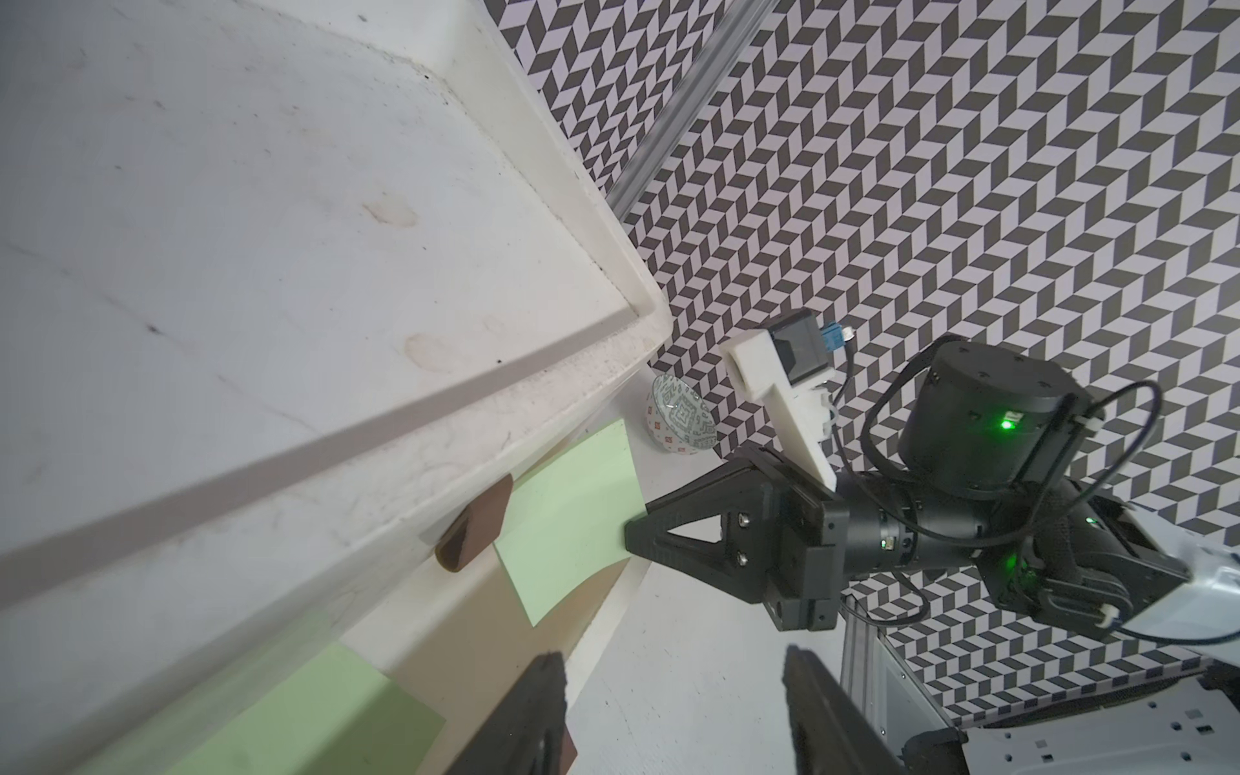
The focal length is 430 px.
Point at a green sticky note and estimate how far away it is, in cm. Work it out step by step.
Location: (575, 502)
Endpoints: (503, 566), (637, 483)
Apparent size = sqrt((637 - 503)^2 + (566 - 483)^2) = 158 px
True size: about 7.8 cm
Distance = focal length * true size / apparent size = 430 * 7.8 / 158 = 21.2 cm
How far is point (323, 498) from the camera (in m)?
0.08
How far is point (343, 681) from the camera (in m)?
0.19
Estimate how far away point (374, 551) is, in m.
0.09
